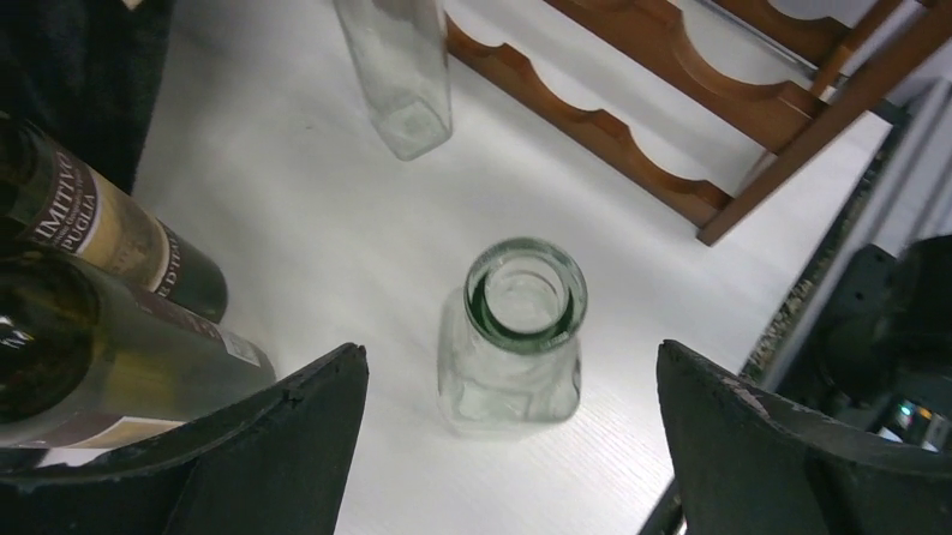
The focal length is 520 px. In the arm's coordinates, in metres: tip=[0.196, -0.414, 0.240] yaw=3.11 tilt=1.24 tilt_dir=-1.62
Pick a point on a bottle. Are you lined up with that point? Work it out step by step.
Bottle: pixel (69, 212)
Where the gripper would land if lowered vertically: (510, 354)
Error right in the image ≈ -0.189 m
Error up in the image ≈ 0.075 m
Image right, in the arm's axes = (cos(yaw), sin(yaw)) = (cos(3.11), sin(3.11)) = (-1.000, 0.032)
Image up, in the arm's axes = (-sin(yaw), cos(yaw)) = (-0.032, -1.000)
Move = error right × image right + error up × image up = -0.189 × (-1.000, 0.032) + 0.075 × (-0.032, -1.000) = (0.187, -0.081) m
Target = tip + move = (0.196, -0.414) + (0.187, -0.081) = (0.383, -0.495) m
Length of the move = √(0.187² + (-0.081)²) = 0.204 m
Lined up (within 0.02 m)? 0.204 ≥ 0.02, so no
